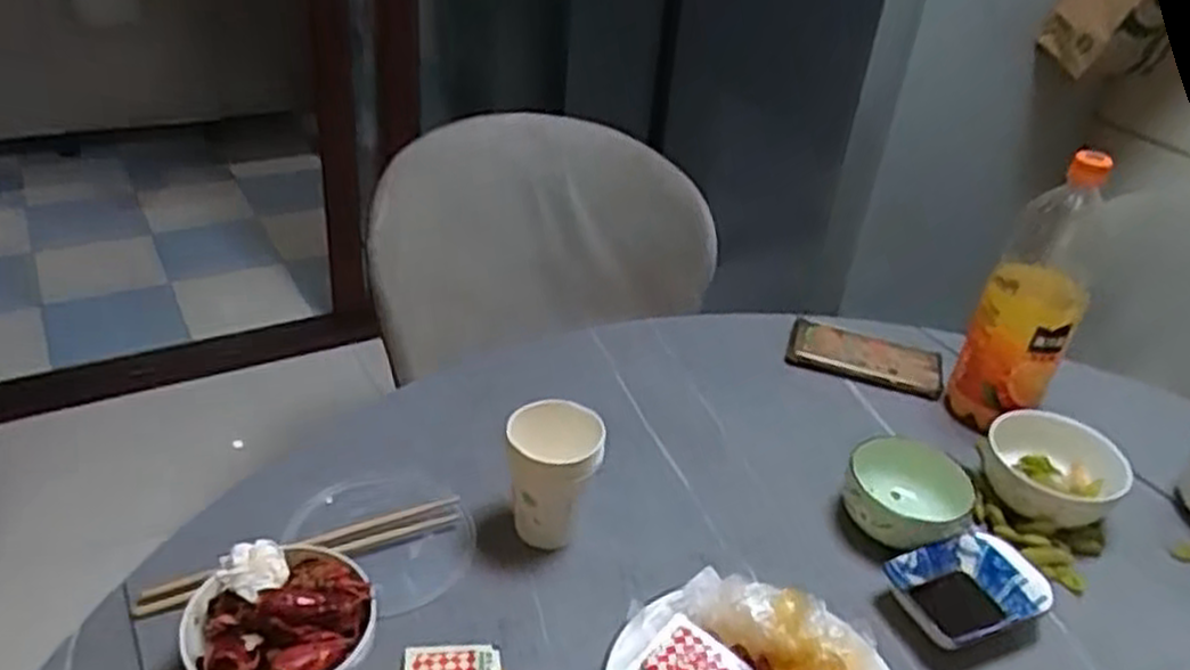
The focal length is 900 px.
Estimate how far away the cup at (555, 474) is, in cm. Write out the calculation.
Edges: (554, 398), (554, 551)
Actual size ≈ 12.0 cm
Size in the image = 551 - 398 = 153 px
Depth = focal length · actual size / size in the image = 900 · 12.0 / 153 = 70.6 cm
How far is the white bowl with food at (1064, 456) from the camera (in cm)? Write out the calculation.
Edges: (981, 468), (1132, 468)
Actual size ≈ 13.5 cm
Size in the image = 1132 - 981 = 151 px
Depth = focal length · actual size / size in the image = 900 · 13.5 / 151 = 80.5 cm
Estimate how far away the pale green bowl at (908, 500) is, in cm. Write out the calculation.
Edges: (840, 493), (974, 493)
Actual size ≈ 11.4 cm
Size in the image = 974 - 840 = 134 px
Depth = focal length · actual size / size in the image = 900 · 11.4 / 134 = 76.6 cm
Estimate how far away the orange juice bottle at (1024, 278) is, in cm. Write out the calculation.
Edges: (1105, 152), (971, 429)
Actual size ≈ 28.8 cm
Size in the image = √((1105 - 971)² + (429 - 152)²) = 308 px
Depth = focal length · actual size / size in the image = 900 · 28.8 / 308 = 84.2 cm
